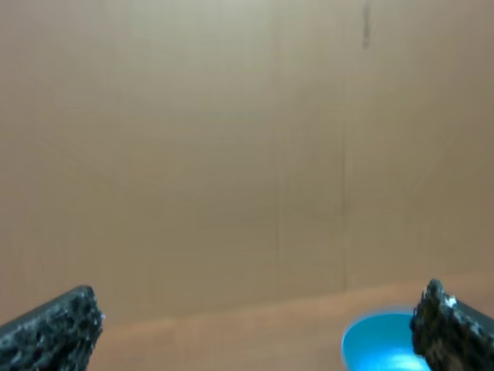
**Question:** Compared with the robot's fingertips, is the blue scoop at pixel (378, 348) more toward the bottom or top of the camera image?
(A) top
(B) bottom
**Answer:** B

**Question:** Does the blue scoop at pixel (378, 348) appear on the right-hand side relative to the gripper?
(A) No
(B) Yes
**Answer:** B

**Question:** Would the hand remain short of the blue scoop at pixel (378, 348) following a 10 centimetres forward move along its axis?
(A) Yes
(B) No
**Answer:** A

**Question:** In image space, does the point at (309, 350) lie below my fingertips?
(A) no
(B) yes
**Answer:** B

